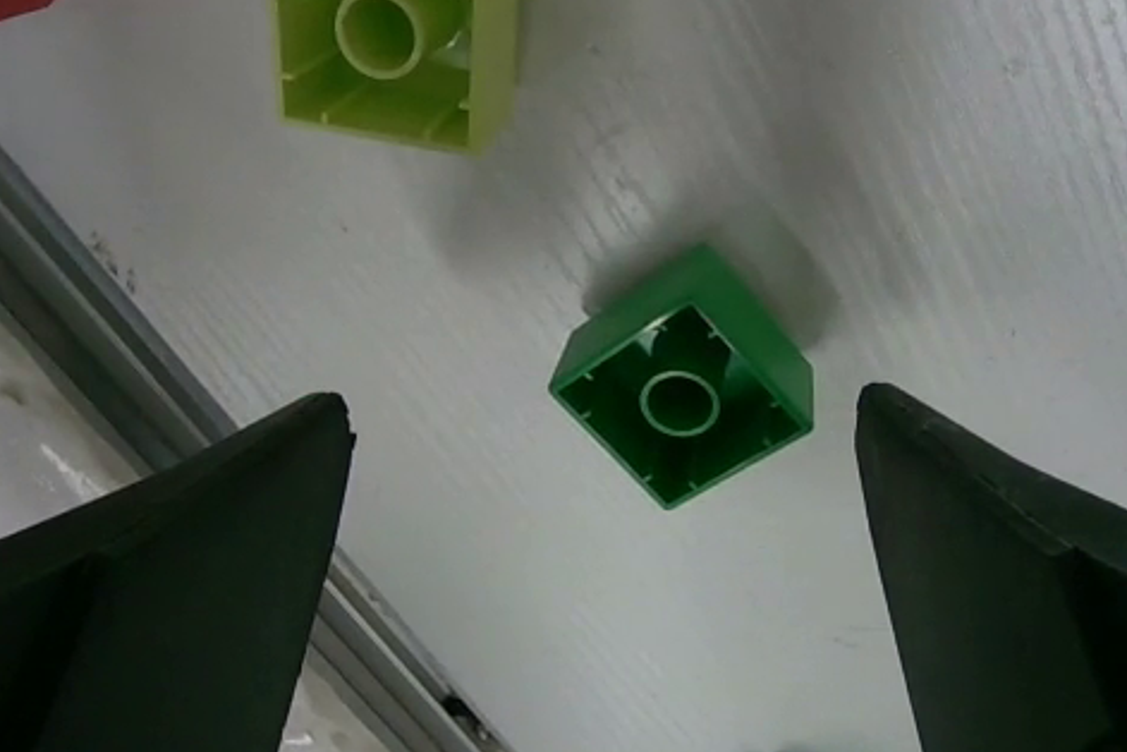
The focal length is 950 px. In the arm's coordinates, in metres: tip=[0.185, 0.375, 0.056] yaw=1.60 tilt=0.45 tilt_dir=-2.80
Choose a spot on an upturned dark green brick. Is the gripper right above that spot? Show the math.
Upturned dark green brick: pixel (680, 374)
Going straight down, the gripper lands at: (620, 349)
Offset right in the picture ≈ 0.012 m
Offset up in the picture ≈ 0.002 m
Picture right, in the arm's axes = (cos(yaw), sin(yaw)) = (cos(1.60), sin(1.60)) = (-0.029, 1.000)
Picture up, in the arm's axes = (-sin(yaw), cos(yaw)) = (-1.000, -0.029)
Move = offset right × picture right + offset up × picture up = 0.012 × (-0.029, 1.000) + 0.002 × (-1.000, -0.029) = (-0.002, 0.012) m
New position = tip + move = (0.185, 0.375) + (-0.002, 0.012) = (0.183, 0.387) m
Length of the move = √((-0.002)² + 0.012²) = 0.012 m
Lined up (within 0.02 m)? 0.012 < 0.02, so yes
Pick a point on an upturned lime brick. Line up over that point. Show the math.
Upturned lime brick: pixel (396, 25)
Going straight down, the gripper lands at: (620, 349)
Offset right in the picture ≈ -0.032 m
Offset up in the picture ≈ 0.056 m
Picture right, in the arm's axes = (cos(yaw), sin(yaw)) = (cos(1.60), sin(1.60)) = (-0.029, 1.000)
Picture up, in the arm's axes = (-sin(yaw), cos(yaw)) = (-1.000, -0.029)
Move = offset right × picture right + offset up × picture up = -0.032 × (-0.029, 1.000) + 0.056 × (-1.000, -0.029) = (-0.055, -0.034) m
New position = tip + move = (0.185, 0.375) + (-0.055, -0.034) = (0.130, 0.341) m
Length of the move = √((-0.055)² + (-0.034)²) = 0.065 m
Lined up to begin with (within 0.02 m)? 0.065 ≥ 0.02, so no
